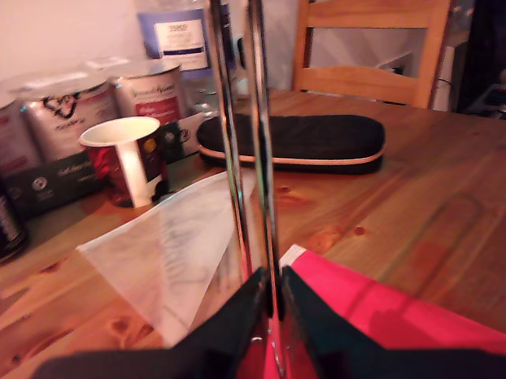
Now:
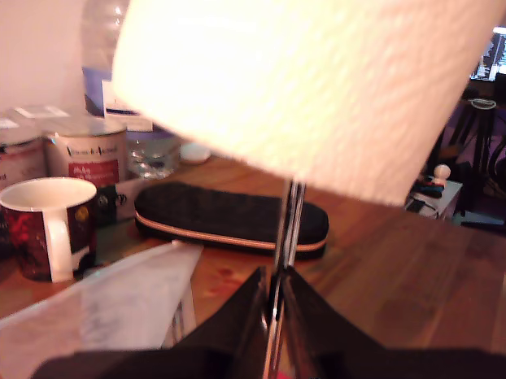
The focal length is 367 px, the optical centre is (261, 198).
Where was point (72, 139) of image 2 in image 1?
[134, 81]
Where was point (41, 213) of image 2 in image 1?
[114, 146]
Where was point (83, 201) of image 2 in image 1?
[149, 134]
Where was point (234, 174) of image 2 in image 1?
[292, 102]
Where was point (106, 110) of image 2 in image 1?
[164, 52]
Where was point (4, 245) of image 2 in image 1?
[94, 180]
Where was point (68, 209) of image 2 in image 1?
[138, 142]
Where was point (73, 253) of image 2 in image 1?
[148, 181]
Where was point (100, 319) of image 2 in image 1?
[176, 231]
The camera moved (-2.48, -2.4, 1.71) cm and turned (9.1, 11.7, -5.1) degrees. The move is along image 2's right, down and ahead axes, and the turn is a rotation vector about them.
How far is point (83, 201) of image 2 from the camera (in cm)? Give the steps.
Same point in image 1: (149, 134)
Lens distortion: small
With the camera's turn undone = (149, 134) rotated by (-9.1, -11.7, 5.1) degrees = (67, 176)
Disparity in y = 176 - 201 = -25 px
Pixels from centre = 176 - 198 = -22 px
Depth = (focal length * move down - pixels from centre * move ahead) / disparity = (367 * (-2.4) - (-22) * 1.71) / (-25) = (-880.8 - (-37.62)) / (-25) = -843.18 / (-25) = 33.7 cm
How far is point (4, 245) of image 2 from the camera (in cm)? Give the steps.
Same point in image 1: (94, 180)
Lens distortion: small
With the camera's turn undone = (94, 180) rotated by (-9.1, -11.7, 5.1) degrees = (-8, 220)
Disparity in y = 220 - 245 = -25 px
Pixels from centre = 220 - 198 = 22 px
Depth = (focal length * move down - pixels from centre * move ahead) / disparity = (367 * (-2.4) - 22 * 1.71) / (-25) = (-880.8 - 37.62) / (-25) = -918.42 / (-25) = 36.7 cm
